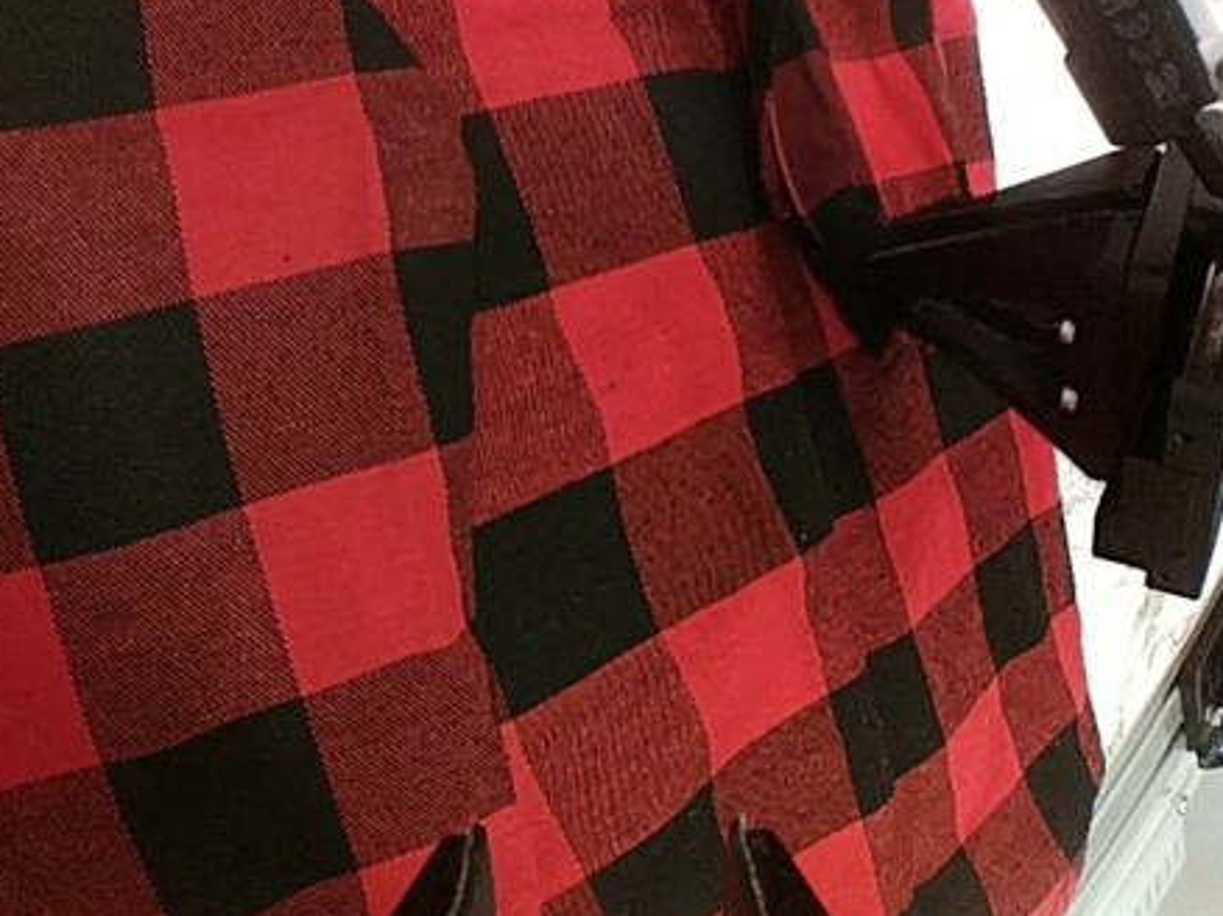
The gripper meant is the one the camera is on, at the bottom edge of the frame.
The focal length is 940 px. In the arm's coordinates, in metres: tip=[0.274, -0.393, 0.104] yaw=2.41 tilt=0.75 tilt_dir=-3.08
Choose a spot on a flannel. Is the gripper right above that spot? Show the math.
Flannel: pixel (294, 428)
Spot straight below the gripper: (363, 708)
Offset right in the image: about -0.011 m
Offset up in the image: about 0.052 m
Image right, in the arm's axes = (cos(yaw), sin(yaw)) = (cos(2.41), sin(2.41)) = (-0.744, 0.668)
Image up, in the arm's axes = (-sin(yaw), cos(yaw)) = (-0.668, -0.744)
Move = offset right * image right + offset up * image up = -0.011 * (-0.744, 0.668) + 0.052 * (-0.668, -0.744) = (-0.027, -0.046) m
New position = tip + move = (0.274, -0.393) + (-0.027, -0.046) = (0.247, -0.439) m
Distance to move = sqrt((-0.027)^2 + (-0.046)^2) = 0.053 m
Lined up (within 0.02 m)? 0.053 >= 0.02, so no
